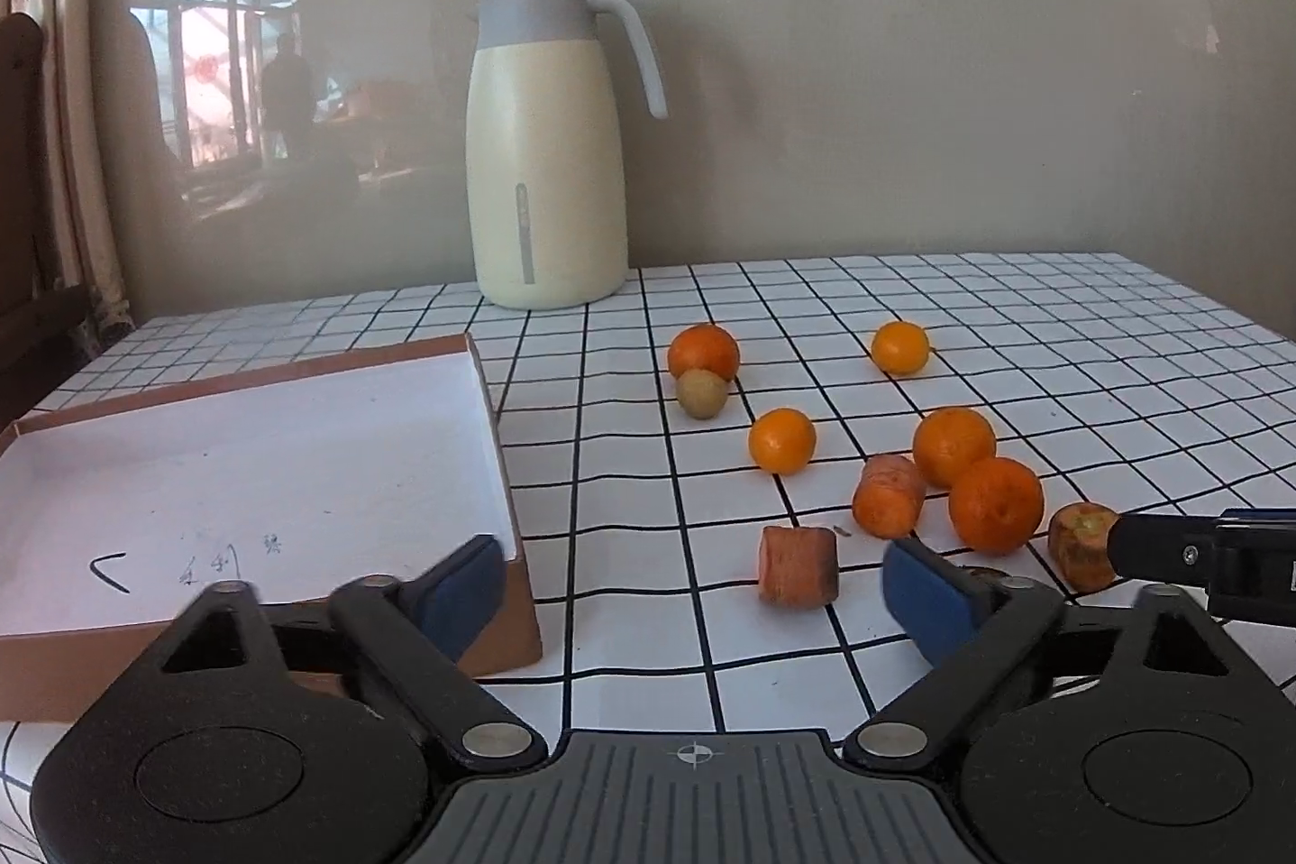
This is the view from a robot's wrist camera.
How must the cut carrot chunk at (798,565) translate in the camera frame (left/right, up/down, forward/back) to arrive where the cream thermos jug at (550,149) is?
[a] 14.5 centimetres to the left; 24.1 centimetres down; 26.3 centimetres forward [b] 14.5 centimetres to the left; 24.1 centimetres up; 26.3 centimetres forward [c] 14.5 centimetres to the right; 24.1 centimetres down; 26.3 centimetres forward [d] 14.5 centimetres to the right; 24.1 centimetres up; 26.3 centimetres forward
=> [b]
Would you say the cut carrot chunk is wider than 4 centimetres?
[a] No [b] Yes
=> [a]
